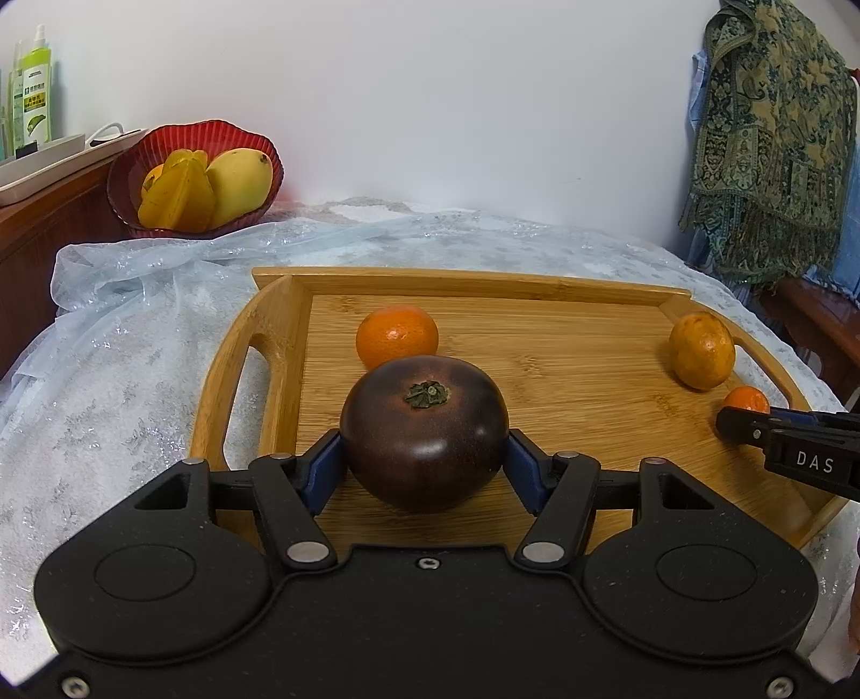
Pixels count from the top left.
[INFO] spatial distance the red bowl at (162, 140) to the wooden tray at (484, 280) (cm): 44
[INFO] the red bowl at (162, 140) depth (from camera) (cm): 38
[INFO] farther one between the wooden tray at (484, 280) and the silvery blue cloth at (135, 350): wooden tray
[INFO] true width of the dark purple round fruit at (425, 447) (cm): 6
